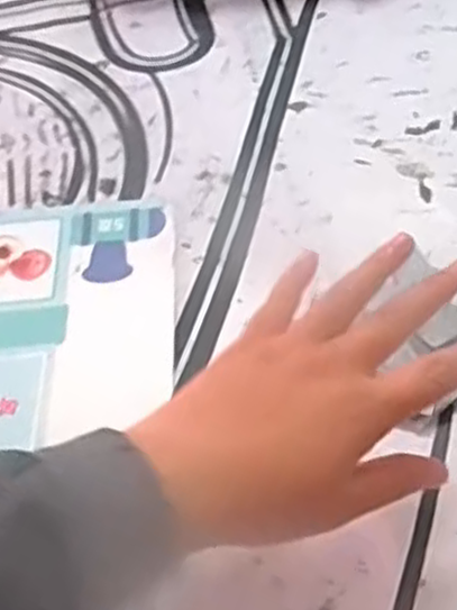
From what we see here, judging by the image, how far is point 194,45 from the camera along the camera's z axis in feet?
2.272

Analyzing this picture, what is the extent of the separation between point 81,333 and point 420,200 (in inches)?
9.40

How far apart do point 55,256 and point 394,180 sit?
0.772ft

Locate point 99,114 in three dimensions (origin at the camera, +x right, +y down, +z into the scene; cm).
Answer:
(-10.1, -15.0, 64.8)

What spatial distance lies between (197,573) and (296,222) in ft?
0.786

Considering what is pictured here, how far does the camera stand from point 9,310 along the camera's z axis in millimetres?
524

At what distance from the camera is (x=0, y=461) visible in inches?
12.00

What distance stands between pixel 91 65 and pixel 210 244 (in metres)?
0.232

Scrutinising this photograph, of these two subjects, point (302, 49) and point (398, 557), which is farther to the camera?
point (302, 49)

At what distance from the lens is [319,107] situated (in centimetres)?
62.5

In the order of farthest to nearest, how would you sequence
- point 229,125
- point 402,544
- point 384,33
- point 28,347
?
point 384,33 > point 229,125 > point 28,347 > point 402,544

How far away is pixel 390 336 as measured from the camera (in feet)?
1.209

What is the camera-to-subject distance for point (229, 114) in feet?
2.053

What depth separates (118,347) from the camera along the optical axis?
0.497m

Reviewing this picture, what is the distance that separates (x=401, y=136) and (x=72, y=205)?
24.2 cm

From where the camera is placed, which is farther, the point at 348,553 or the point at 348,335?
the point at 348,553

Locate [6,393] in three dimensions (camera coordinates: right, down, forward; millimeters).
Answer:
(-127, 51, 488)

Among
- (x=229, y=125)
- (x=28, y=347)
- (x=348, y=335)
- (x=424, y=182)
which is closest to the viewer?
(x=348, y=335)

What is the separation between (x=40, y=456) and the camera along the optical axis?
1.013 feet

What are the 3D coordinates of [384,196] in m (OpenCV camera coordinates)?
(0.106, -0.074, 0.554)

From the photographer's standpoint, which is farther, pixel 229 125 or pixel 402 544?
pixel 229 125

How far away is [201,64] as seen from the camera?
67.5 cm
